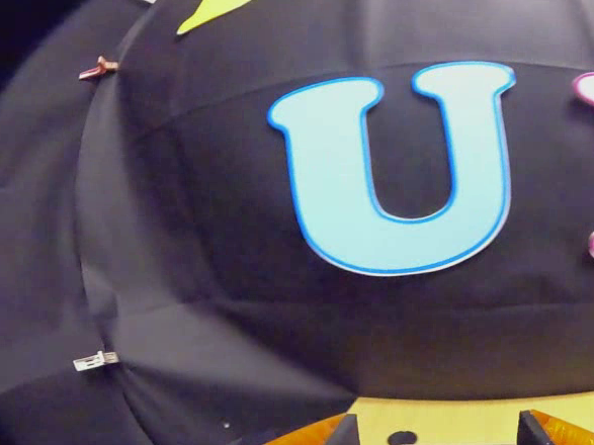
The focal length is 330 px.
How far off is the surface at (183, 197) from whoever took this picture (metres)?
0.595 m
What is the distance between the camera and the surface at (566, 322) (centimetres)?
30.3 cm
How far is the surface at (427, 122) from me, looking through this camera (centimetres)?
36.9 cm
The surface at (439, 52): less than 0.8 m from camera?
yep
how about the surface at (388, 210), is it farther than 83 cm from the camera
nope
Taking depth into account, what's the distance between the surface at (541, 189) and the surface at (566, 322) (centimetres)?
21.8 cm
